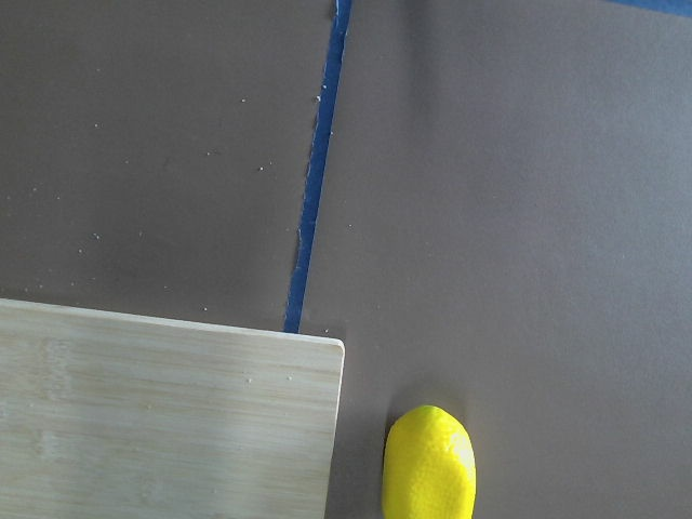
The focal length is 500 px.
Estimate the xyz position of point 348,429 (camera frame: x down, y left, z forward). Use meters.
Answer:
(0.112, -0.001, 0.326)

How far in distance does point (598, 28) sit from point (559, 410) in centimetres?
24.8

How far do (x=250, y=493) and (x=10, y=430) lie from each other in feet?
0.509

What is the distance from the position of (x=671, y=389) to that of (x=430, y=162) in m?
0.221

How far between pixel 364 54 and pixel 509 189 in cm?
12.6

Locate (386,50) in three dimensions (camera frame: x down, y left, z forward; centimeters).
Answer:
(-13.0, -2.5, 31.4)

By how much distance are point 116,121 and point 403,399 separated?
254 mm

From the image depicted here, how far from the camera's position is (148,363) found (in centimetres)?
31.2

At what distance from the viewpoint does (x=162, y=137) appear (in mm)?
314

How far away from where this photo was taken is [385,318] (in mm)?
324

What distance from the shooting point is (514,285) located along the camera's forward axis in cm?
32.5

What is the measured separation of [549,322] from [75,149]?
12.71 inches

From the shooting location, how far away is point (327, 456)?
1.051 feet

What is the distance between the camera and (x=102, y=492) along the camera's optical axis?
31.6cm

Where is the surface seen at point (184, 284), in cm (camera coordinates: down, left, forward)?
(1.7, 10.4, 31.9)

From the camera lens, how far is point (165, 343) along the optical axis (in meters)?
0.311

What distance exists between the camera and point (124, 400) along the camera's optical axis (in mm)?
313

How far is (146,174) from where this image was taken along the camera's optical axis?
1.033 ft
